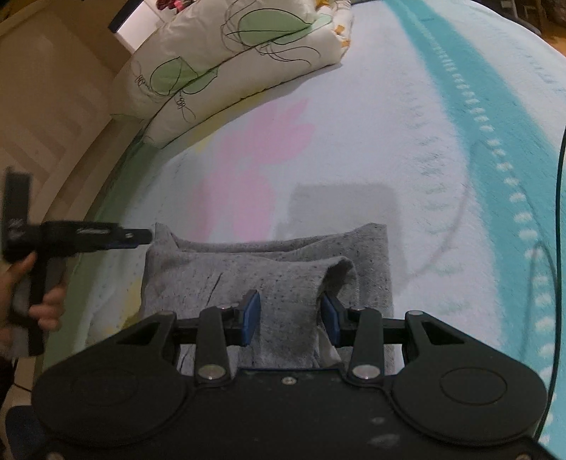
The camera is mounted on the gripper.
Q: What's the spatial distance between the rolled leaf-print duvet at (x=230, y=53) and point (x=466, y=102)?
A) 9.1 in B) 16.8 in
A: B
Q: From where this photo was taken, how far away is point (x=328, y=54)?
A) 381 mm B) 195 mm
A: A
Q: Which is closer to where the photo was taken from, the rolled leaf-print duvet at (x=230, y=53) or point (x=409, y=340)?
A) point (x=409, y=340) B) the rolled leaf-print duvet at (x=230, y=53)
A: A
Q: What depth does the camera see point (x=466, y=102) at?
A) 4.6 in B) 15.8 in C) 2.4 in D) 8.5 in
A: D
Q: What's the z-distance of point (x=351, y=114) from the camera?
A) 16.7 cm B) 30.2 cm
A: B
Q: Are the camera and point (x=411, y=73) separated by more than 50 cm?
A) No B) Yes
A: A
